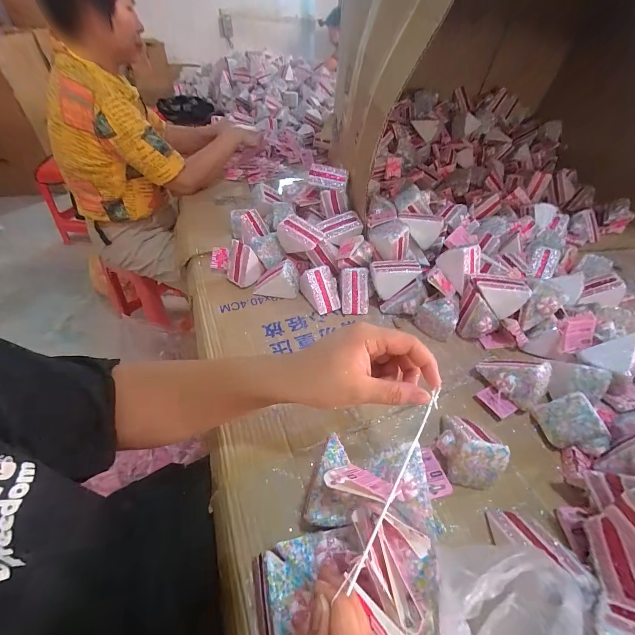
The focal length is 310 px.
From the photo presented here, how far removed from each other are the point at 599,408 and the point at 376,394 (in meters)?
0.406

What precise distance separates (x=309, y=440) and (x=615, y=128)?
4.475 feet

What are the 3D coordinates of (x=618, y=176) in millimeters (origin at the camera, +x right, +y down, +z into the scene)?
(971, -455, 987)

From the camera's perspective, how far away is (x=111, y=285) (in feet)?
4.294

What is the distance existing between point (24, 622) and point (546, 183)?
4.109 ft

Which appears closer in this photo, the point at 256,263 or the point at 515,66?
the point at 256,263

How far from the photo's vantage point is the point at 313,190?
0.699m

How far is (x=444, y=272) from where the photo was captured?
560 millimetres

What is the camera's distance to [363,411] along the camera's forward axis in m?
0.433

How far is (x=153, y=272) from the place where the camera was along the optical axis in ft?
3.458

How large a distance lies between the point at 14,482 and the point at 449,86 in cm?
135.9

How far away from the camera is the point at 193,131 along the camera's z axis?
107.5cm

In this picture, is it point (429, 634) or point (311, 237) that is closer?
point (429, 634)

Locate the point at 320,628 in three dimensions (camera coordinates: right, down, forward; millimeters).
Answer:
(2, 183, 180)

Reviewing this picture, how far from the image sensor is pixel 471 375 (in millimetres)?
499

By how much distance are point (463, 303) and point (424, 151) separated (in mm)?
607

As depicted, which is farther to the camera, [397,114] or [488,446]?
[397,114]

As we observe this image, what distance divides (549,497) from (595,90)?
4.389ft

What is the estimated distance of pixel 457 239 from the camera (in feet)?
2.095

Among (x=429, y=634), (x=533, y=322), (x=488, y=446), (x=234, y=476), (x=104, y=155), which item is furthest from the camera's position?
(x=104, y=155)

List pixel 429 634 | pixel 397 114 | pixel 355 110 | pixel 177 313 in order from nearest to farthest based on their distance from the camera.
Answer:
pixel 429 634 < pixel 355 110 < pixel 397 114 < pixel 177 313

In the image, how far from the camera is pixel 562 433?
392 mm

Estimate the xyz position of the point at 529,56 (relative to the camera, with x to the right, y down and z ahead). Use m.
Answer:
(0.688, -0.844, 0.990)
